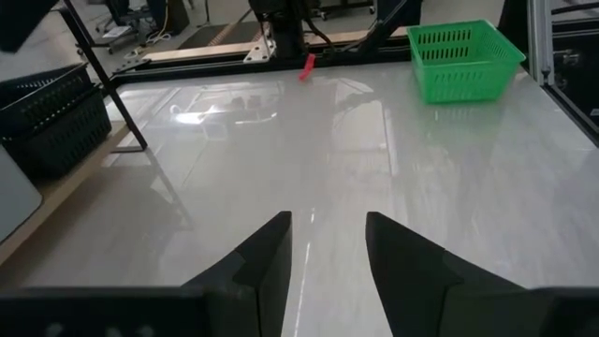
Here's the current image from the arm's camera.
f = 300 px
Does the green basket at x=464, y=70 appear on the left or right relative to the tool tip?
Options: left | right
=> right
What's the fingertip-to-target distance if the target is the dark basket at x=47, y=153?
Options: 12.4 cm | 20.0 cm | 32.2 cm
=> 32.2 cm
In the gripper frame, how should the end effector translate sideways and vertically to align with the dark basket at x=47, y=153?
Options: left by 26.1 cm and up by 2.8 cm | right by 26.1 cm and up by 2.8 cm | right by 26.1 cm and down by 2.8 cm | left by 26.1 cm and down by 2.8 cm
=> left by 26.1 cm and down by 2.8 cm
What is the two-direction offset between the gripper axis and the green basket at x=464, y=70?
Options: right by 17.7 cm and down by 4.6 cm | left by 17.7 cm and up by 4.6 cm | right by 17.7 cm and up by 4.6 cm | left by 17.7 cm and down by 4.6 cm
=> right by 17.7 cm and up by 4.6 cm
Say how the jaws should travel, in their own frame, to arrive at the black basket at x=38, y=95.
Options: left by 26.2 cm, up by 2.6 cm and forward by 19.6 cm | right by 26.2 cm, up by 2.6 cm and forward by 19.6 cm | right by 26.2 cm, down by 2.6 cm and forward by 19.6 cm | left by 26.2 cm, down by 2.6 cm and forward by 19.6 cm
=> left by 26.2 cm, up by 2.6 cm and forward by 19.6 cm
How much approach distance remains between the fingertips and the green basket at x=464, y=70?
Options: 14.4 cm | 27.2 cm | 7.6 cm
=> 27.2 cm
